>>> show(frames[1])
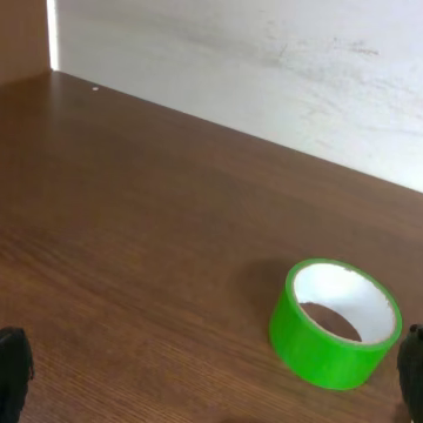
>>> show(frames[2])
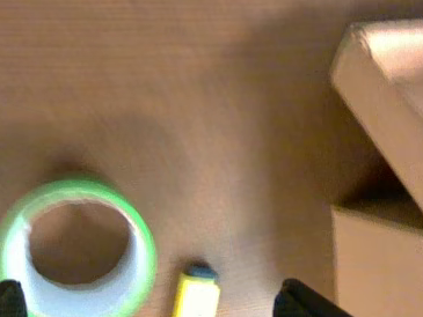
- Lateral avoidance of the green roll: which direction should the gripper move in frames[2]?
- Right
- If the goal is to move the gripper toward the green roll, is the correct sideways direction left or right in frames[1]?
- Right
